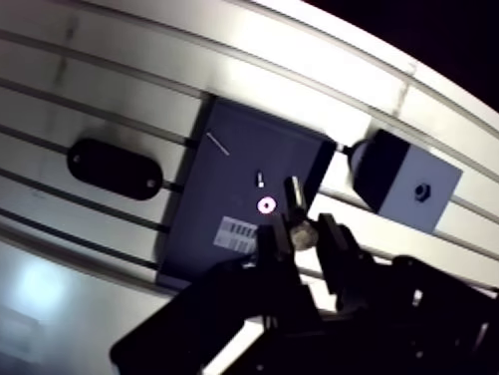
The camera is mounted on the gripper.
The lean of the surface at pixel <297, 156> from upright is 90°.
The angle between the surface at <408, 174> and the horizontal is 1°.
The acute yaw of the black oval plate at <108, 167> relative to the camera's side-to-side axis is 25°.
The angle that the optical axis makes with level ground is 69°.
